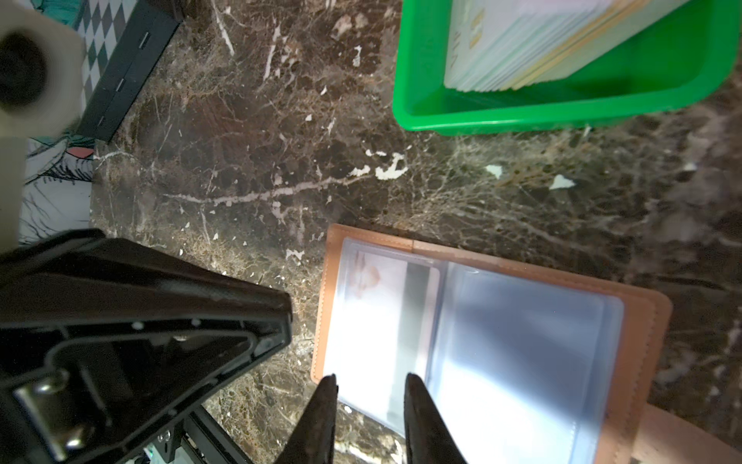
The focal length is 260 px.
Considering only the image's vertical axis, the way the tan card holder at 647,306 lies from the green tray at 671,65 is down.
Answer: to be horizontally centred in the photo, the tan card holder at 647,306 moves left.
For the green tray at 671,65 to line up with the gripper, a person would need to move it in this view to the left.
